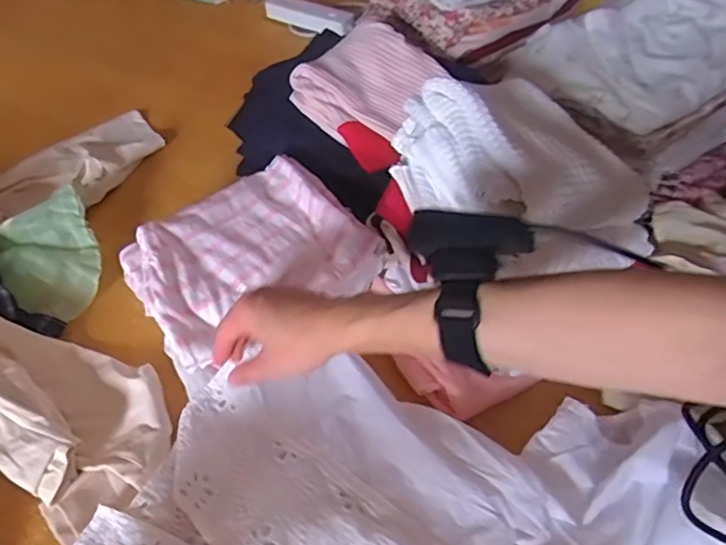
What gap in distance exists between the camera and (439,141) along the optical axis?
0.482 metres

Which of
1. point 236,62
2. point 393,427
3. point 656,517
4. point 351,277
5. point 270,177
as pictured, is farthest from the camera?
point 236,62

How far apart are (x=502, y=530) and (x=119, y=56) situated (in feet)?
2.928

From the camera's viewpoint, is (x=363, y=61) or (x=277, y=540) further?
(x=363, y=61)

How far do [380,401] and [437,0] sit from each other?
502 mm

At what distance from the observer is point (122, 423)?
53.0cm

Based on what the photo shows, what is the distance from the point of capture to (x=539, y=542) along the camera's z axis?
0.459 metres

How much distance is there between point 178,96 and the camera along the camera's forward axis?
90.3cm

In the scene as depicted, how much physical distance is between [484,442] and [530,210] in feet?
0.617

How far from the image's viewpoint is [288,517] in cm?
46.3

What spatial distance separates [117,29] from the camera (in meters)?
1.013

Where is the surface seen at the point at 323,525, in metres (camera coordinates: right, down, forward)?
(-0.032, 0.190, 0.466)

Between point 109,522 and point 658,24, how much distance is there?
741 millimetres

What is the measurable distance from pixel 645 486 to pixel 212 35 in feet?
3.164

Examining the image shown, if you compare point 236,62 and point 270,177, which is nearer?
point 270,177

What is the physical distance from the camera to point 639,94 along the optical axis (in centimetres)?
62.5

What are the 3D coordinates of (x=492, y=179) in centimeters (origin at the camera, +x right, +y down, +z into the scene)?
(9.6, -7.2, 46.1)

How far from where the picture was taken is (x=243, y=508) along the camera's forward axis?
0.480 m

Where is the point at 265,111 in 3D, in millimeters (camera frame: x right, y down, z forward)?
(-118, -193, 689)

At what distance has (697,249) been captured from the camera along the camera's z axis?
2.021 feet

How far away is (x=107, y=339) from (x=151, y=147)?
0.323m

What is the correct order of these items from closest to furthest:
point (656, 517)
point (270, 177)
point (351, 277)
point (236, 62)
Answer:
point (656, 517) < point (351, 277) < point (270, 177) < point (236, 62)

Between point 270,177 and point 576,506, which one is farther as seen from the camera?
point 270,177
